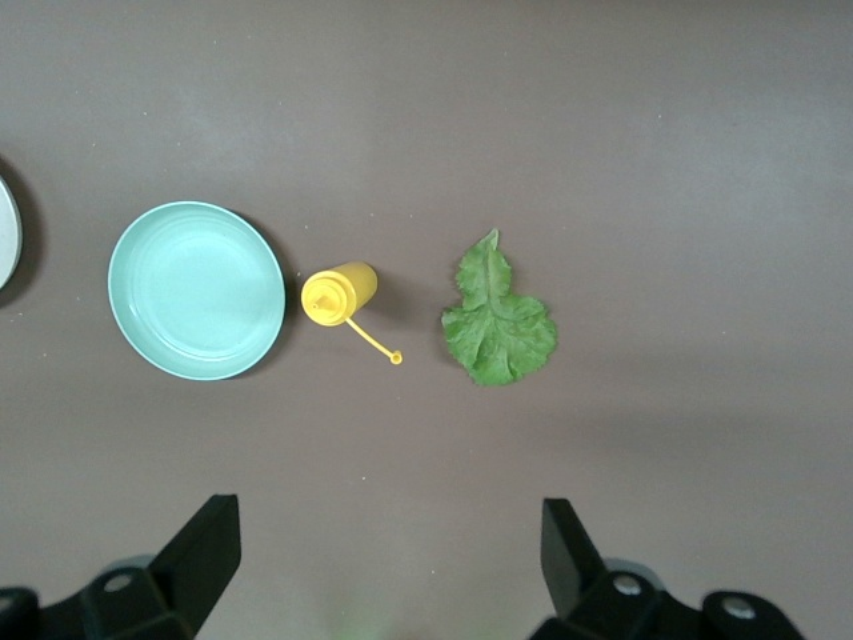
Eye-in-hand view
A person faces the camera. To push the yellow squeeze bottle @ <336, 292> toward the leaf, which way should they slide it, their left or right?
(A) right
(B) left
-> B
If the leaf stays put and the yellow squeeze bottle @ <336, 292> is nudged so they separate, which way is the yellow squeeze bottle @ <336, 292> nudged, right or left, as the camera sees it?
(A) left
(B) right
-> A
